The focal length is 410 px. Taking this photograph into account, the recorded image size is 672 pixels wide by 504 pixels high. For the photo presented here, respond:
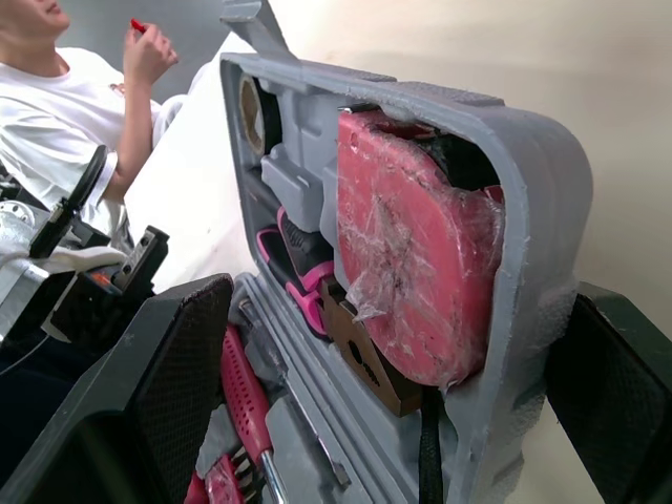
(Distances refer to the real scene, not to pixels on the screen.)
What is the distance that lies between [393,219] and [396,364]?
3.6 centimetres

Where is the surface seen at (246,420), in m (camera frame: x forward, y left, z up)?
(0.204, 0.045, -0.083)

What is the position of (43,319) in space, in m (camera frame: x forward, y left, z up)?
(0.229, 0.166, -0.037)

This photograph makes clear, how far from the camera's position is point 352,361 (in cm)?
13.3

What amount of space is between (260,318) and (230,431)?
61mm

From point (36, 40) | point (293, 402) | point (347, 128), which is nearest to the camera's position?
point (347, 128)

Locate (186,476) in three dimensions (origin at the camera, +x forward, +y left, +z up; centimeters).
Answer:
(7.2, 2.7, -3.9)

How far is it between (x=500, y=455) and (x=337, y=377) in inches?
3.33

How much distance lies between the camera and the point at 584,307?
6.9 cm

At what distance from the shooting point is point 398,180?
76mm

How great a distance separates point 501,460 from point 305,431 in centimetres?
11.3

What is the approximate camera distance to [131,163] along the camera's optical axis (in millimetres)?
886

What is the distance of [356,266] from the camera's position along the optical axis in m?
0.106

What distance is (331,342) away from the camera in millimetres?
167

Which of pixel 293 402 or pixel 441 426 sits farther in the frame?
pixel 293 402

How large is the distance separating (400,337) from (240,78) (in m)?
0.145

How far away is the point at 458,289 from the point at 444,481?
2.38 inches

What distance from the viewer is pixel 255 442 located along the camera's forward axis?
7.57 inches

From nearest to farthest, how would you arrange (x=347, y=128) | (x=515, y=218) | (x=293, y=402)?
1. (x=515, y=218)
2. (x=347, y=128)
3. (x=293, y=402)

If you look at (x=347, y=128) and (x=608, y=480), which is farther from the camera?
(x=347, y=128)

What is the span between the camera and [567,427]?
0.251 feet

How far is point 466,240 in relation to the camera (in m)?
0.064

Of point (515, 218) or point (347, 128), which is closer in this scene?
point (515, 218)
